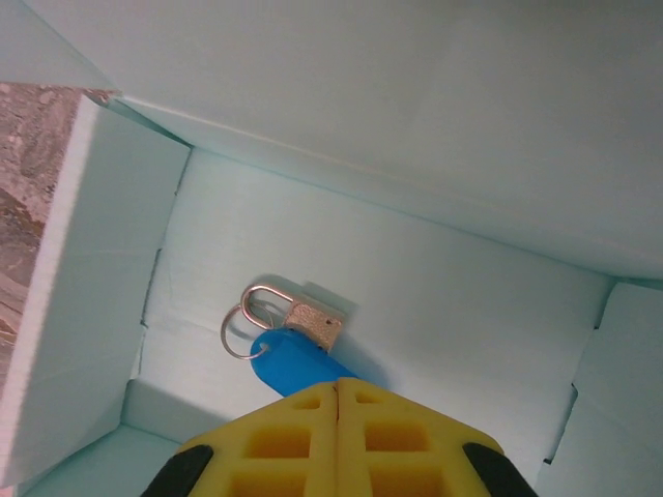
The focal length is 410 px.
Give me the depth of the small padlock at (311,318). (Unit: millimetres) 129 millimetres
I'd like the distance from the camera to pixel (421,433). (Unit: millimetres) 69 millimetres
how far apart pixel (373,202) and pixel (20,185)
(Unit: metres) 0.123 metres
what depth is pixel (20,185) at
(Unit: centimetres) 14.0 centimetres
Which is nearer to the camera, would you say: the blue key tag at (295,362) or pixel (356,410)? pixel (356,410)
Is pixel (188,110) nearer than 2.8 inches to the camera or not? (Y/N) N
